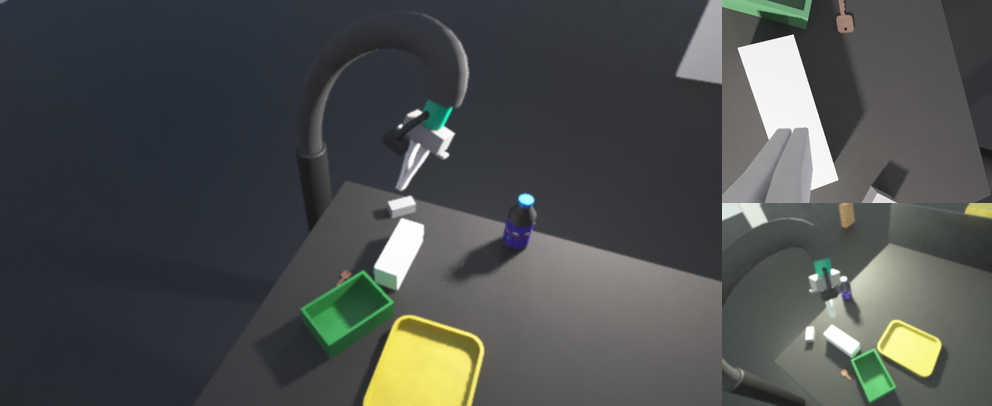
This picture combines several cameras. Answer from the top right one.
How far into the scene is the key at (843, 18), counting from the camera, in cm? 34.6 centimeters.
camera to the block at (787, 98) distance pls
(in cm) 28.2 centimeters.
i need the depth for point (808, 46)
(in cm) 33.9 centimeters.
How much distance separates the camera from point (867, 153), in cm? 35.9 centimeters.
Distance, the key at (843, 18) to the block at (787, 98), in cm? 12.9 centimeters.
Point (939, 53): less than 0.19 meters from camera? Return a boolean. False
